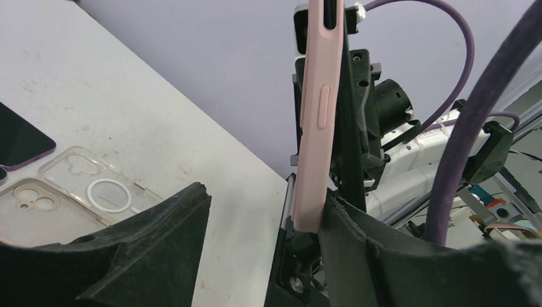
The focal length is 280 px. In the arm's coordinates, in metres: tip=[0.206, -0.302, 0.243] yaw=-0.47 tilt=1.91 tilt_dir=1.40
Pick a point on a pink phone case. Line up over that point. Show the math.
Pink phone case: at (324, 38)
Where the gripper would land: below the picture
Error right in the picture ~ -0.026 m
Error up in the picture ~ -0.004 m
Picture right, in the arm's axes = (cos(yaw), sin(yaw)) = (cos(-0.47), sin(-0.47)) = (0.892, -0.453)
Picture up, in the arm's axes = (-sin(yaw), cos(yaw)) = (0.453, 0.892)
Move = error right * picture right + error up * picture up = -0.026 * (0.892, -0.453) + (-0.004) * (0.453, 0.892) = (-0.025, 0.008) m
New position = tip + move = (0.206, -0.302) + (-0.025, 0.008) = (0.181, -0.294) m
Distance to move = sqrt((-0.025)**2 + 0.008**2) = 0.026 m
Lined up already (within 0.02 m)? 0.026 >= 0.02, so no
